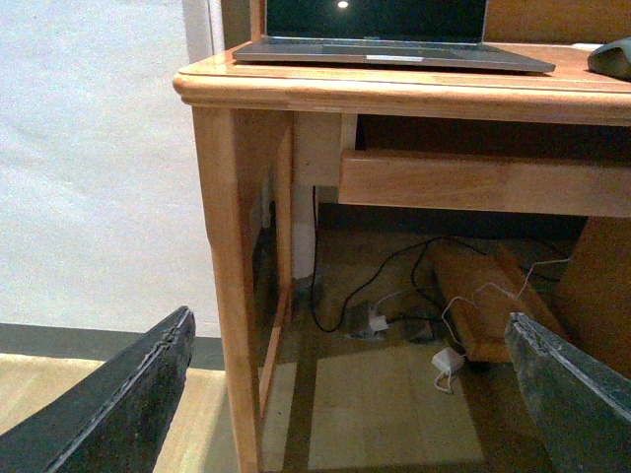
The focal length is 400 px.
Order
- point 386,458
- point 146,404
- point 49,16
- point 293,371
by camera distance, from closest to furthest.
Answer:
point 146,404 < point 49,16 < point 386,458 < point 293,371

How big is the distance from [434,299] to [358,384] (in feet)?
1.329

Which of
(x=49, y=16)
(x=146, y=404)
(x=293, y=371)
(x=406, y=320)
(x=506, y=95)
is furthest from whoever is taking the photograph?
(x=406, y=320)

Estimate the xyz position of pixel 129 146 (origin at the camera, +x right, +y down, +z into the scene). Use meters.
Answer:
(-0.313, -0.162, 0.660)

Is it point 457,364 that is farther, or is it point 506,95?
point 457,364

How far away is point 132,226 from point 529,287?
3.524 feet

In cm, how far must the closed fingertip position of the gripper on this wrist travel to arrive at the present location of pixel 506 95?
28.3

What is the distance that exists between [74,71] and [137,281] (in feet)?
1.333

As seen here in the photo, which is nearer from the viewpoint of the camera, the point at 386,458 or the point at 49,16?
the point at 49,16

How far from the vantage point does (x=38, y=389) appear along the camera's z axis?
88.3cm

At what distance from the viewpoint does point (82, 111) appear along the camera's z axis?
633 mm

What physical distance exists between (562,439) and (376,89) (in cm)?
28.0

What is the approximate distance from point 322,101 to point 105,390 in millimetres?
288

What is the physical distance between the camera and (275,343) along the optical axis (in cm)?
93.1

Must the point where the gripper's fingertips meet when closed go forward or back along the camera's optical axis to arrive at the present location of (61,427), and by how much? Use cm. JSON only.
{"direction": "back", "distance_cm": 4.0}

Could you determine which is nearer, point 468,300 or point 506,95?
point 506,95

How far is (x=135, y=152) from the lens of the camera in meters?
0.665

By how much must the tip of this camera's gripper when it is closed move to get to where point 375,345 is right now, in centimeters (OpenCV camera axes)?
(15.1, 25.3, 94.5)

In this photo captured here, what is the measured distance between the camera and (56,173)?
2.270 ft

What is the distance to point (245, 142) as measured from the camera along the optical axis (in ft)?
1.278

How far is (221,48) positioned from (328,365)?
29.05 inches

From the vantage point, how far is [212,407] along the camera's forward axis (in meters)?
0.870

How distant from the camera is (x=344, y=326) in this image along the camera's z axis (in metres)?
1.094

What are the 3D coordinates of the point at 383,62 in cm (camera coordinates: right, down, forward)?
(6.2, -16.3, 35.6)

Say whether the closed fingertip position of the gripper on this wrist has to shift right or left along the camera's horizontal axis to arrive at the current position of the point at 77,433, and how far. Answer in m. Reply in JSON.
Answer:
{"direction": "left", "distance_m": 0.046}

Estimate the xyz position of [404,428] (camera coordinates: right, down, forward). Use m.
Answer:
(0.196, 0.406, 0.854)

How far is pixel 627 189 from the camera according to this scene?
0.328m
